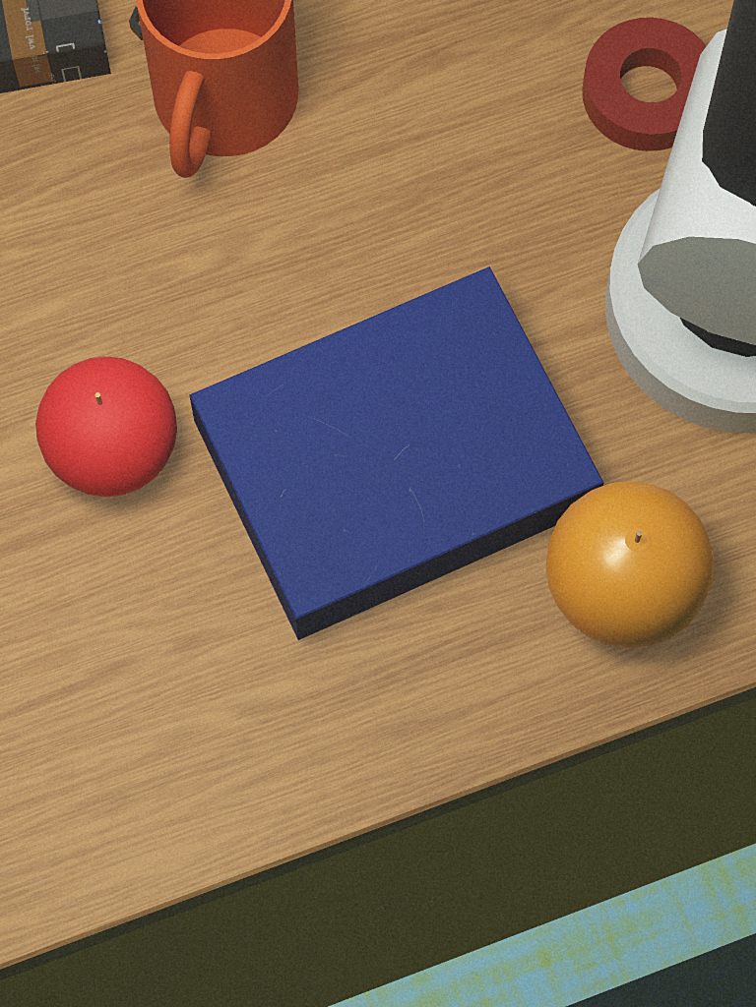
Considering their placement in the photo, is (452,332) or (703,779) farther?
(703,779)

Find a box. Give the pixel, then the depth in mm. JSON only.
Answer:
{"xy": [394, 451], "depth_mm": 1211}

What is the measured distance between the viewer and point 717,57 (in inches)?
44.75

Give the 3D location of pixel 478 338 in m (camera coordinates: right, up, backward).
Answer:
(0.050, 0.081, -1.231)

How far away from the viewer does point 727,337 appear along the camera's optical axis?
3.990ft

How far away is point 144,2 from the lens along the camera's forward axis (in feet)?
4.050

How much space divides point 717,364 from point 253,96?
0.878ft

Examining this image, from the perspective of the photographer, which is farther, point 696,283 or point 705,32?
point 705,32

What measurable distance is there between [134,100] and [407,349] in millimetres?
216

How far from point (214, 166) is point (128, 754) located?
0.316 metres

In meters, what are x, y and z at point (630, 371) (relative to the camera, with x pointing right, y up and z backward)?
(0.127, 0.066, -1.255)

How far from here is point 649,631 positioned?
1169 millimetres

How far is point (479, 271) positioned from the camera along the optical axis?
1243 mm

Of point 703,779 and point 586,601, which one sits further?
point 703,779

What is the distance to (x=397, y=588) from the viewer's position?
3.979 ft

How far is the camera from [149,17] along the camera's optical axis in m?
1.257

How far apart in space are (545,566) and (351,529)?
9.5cm

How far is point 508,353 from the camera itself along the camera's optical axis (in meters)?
1.228
